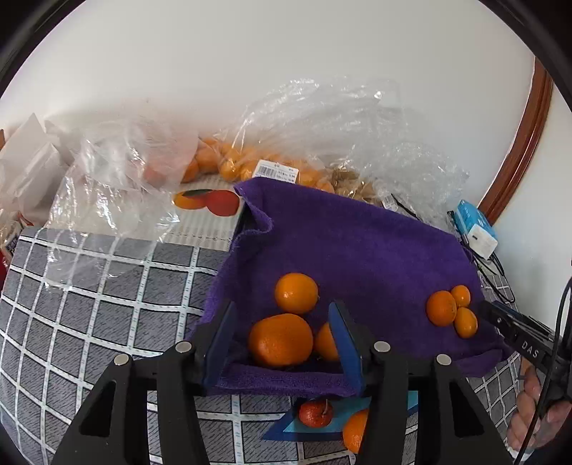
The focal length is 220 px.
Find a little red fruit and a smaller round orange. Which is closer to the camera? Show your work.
Little red fruit: at (315, 412), depth ≈ 11.3 cm
Smaller round orange: at (295, 292), depth ≈ 16.1 cm
Depths: 11.3 < 16.1
Answer: little red fruit
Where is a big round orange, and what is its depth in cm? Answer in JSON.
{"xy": [281, 340], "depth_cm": 12.2}
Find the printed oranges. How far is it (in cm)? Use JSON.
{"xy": [205, 202], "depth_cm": 25.4}
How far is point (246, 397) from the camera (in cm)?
12.6
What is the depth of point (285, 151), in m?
0.295
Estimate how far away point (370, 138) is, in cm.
31.0
